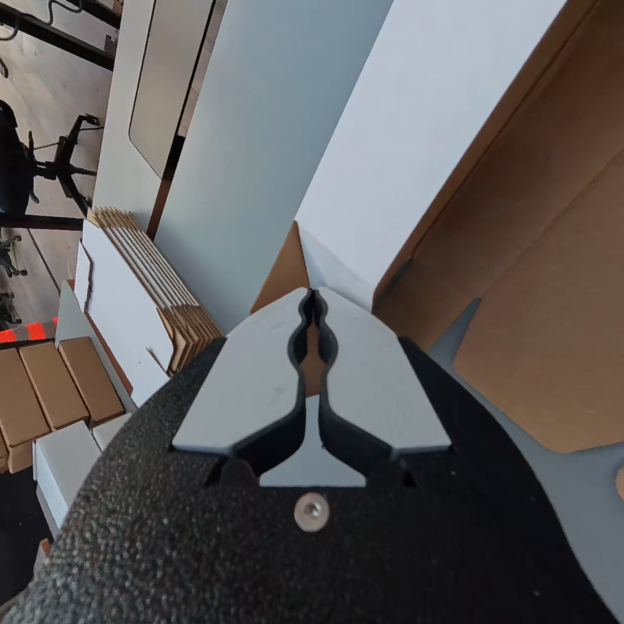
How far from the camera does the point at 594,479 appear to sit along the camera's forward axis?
158 mm

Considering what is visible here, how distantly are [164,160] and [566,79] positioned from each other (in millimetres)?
365

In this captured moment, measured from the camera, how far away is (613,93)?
0.431ft

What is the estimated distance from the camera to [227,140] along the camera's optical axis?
0.278 m

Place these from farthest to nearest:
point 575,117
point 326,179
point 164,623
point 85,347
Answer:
point 85,347
point 575,117
point 326,179
point 164,623

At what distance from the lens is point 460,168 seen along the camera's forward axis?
108 millimetres

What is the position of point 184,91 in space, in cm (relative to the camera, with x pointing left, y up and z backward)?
(13.1, 22.9, -30.1)

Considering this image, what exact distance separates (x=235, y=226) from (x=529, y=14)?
25.5 cm

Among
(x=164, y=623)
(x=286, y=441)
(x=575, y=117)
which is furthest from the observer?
(x=575, y=117)

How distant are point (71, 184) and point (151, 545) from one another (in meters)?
2.596

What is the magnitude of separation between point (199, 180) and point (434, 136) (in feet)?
0.940

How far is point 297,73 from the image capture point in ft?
0.735

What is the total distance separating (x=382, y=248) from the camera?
0.352ft

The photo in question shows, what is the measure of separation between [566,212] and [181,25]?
37.6 cm

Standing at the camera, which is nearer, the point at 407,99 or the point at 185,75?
the point at 407,99

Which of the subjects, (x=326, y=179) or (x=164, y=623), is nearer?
(x=164, y=623)

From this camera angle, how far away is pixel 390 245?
0.105 m

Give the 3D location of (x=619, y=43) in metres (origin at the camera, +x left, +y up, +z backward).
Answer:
(-0.137, 0.120, -0.128)

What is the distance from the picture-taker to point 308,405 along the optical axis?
0.890 ft

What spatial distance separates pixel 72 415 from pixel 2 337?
1.837 meters

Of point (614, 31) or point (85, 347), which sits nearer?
point (614, 31)

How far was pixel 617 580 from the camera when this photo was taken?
158 millimetres

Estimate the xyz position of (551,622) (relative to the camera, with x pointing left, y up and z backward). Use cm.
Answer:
(-3.2, -4.1, -3.7)
